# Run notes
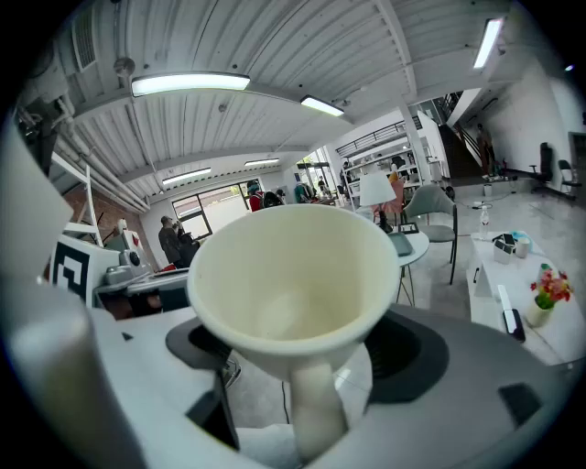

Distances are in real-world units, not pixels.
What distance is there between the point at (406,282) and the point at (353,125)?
4.26 m
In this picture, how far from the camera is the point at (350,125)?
3.33 m
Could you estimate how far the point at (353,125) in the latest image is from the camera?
3.24 m
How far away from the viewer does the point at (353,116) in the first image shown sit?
3.03 m
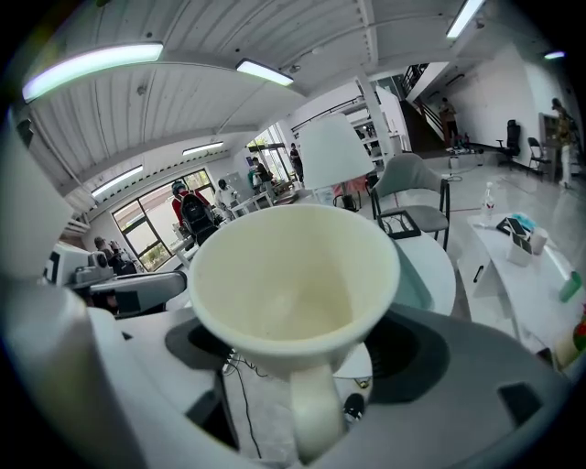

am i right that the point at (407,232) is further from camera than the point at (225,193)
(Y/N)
N
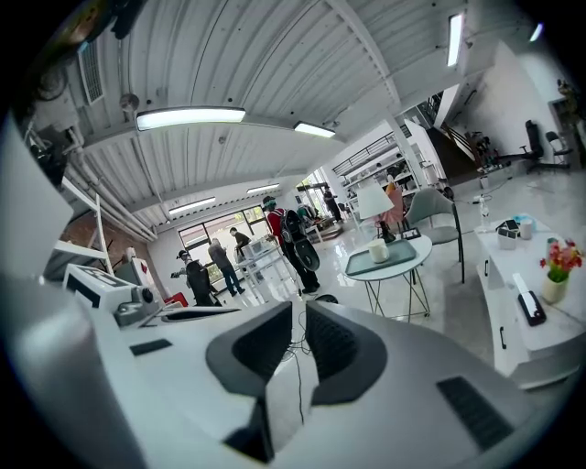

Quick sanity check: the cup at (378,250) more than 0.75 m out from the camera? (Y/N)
N
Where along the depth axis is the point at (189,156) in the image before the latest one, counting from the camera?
3.23 m
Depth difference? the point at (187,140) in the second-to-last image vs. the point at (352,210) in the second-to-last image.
1.84 m
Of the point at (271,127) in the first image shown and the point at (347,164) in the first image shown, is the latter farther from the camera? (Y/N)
Y
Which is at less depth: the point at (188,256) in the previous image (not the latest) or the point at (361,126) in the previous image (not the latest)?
The point at (188,256) in the previous image (not the latest)
